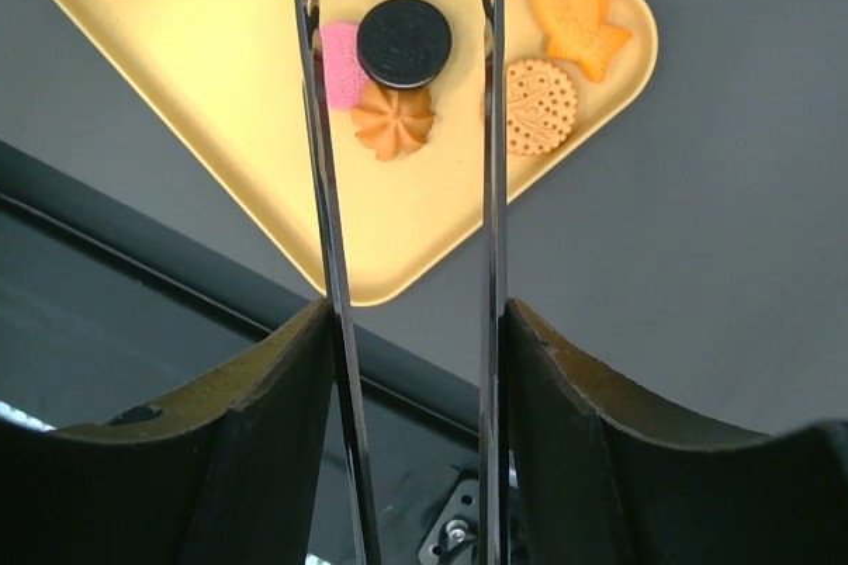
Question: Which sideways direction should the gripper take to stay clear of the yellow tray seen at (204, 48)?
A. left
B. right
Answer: B.

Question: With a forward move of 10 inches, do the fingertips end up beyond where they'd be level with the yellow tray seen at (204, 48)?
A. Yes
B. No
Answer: A.

